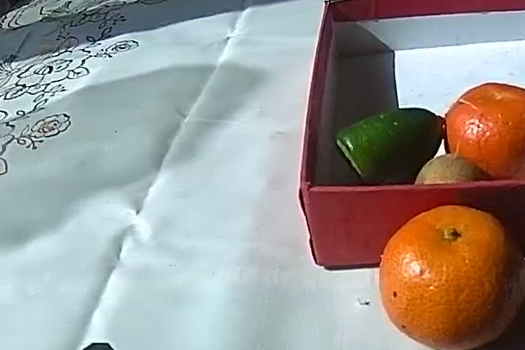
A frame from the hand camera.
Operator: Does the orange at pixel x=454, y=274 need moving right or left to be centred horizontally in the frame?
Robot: left
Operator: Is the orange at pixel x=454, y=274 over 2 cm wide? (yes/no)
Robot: yes
